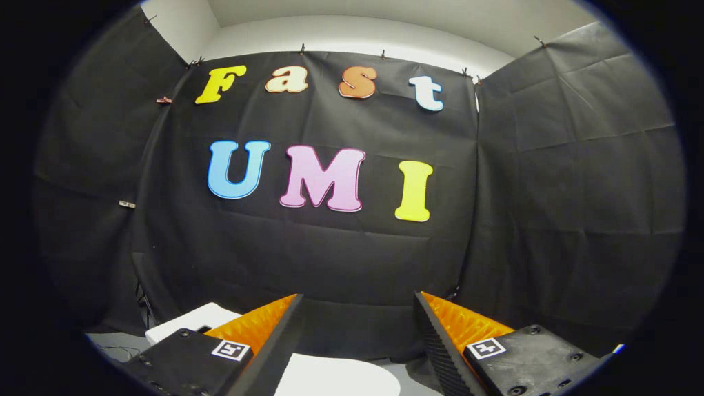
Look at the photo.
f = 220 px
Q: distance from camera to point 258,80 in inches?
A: 41.4 in.
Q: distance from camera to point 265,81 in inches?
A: 41.6 in.
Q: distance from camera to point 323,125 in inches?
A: 40.6 in.
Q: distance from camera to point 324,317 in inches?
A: 36.0 in.
